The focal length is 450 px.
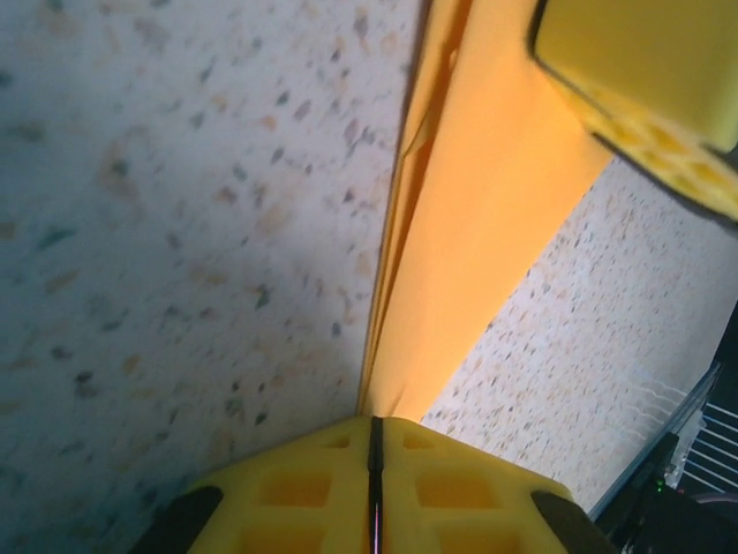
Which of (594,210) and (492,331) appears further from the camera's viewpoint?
(594,210)

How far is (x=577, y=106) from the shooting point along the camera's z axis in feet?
0.333

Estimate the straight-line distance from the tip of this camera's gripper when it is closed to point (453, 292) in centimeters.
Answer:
3.6

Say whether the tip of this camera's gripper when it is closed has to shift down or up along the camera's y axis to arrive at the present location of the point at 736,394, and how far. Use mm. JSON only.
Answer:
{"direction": "down", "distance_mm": 118}

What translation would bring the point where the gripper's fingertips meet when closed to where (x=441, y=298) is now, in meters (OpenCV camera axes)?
(0.014, -0.030, 0.004)

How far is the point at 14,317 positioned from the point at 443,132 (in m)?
0.067

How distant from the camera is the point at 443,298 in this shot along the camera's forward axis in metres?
0.097

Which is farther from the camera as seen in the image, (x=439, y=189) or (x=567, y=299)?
(x=567, y=299)

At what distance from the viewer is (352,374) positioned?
85 mm

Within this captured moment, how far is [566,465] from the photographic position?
0.215 m

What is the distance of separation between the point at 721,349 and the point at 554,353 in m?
0.586

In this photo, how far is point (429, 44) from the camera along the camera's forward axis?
71 mm

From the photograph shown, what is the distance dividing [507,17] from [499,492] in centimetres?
8.0

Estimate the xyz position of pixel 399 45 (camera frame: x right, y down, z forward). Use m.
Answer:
(0.005, -0.035, 0.068)

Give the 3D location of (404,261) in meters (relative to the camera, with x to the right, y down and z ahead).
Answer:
(0.007, -0.003, 0.084)

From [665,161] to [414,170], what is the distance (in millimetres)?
58

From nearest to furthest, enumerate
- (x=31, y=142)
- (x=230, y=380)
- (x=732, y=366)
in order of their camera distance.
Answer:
1. (x=31, y=142)
2. (x=230, y=380)
3. (x=732, y=366)

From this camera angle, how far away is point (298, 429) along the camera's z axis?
8.0 centimetres

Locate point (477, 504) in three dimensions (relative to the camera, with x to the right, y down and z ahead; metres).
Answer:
(0.017, 0.035, 0.068)

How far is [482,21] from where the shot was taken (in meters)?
0.077

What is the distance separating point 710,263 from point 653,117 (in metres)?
0.299

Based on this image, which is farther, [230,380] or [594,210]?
[594,210]

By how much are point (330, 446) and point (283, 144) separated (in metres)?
0.050

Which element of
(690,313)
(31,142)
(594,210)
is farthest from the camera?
(690,313)

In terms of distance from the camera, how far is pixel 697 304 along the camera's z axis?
32.5 cm

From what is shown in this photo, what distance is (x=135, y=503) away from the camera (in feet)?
0.204

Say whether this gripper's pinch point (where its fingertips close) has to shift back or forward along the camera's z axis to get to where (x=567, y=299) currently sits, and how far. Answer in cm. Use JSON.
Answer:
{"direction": "forward", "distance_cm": 5.5}
